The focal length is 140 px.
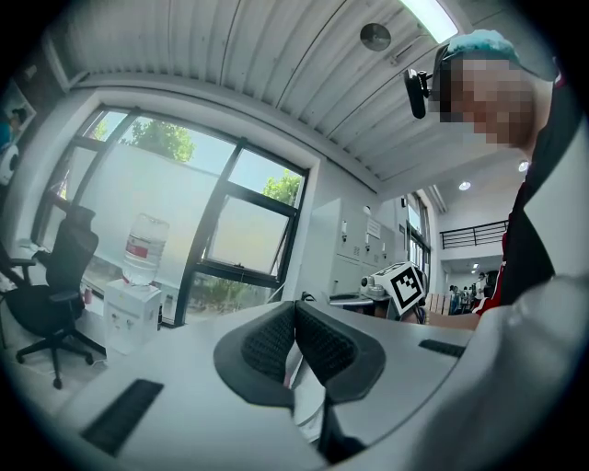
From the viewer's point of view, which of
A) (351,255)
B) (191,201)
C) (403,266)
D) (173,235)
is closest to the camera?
(403,266)

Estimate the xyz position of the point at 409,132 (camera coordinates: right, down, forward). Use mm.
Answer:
(1493, -1350, 1294)

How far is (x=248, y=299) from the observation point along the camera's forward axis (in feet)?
5.109

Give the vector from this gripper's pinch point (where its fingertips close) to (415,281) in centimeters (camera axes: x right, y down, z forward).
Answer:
(19.1, 2.6, 7.5)

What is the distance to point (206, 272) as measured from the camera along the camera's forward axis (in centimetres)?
123.6

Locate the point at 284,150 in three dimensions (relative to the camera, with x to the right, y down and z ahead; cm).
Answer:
(-15.8, -116.2, 174.5)

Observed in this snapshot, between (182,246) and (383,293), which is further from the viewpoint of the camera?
(182,246)

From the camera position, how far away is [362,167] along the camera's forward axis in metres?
2.072

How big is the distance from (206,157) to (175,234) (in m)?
1.016

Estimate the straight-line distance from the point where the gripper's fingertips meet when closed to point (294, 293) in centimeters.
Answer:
132.7

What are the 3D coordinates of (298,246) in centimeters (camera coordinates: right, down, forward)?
(2.6, 14.2, 156.8)

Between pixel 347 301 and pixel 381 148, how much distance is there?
2.352 m

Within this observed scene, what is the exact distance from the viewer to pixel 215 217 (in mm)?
1442

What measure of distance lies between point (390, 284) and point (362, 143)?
7.360ft

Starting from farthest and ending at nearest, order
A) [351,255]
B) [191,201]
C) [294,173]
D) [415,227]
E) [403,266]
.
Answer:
[415,227] > [294,173] > [191,201] > [351,255] > [403,266]

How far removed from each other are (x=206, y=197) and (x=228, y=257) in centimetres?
75.0

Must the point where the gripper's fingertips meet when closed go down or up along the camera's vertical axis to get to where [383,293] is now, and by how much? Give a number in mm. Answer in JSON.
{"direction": "down", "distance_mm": 44}

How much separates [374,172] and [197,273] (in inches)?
119.77

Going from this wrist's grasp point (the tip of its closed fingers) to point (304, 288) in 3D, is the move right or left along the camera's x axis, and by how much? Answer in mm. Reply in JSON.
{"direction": "right", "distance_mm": 63}

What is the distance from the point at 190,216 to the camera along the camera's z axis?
4.344ft

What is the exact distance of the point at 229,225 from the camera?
155.8 cm

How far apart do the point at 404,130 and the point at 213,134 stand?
8.339 ft

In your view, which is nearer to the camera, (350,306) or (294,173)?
(350,306)

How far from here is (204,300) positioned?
4.364ft

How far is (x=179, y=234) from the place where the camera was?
1256 millimetres

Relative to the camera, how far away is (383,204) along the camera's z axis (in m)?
2.458

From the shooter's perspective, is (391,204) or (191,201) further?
(391,204)
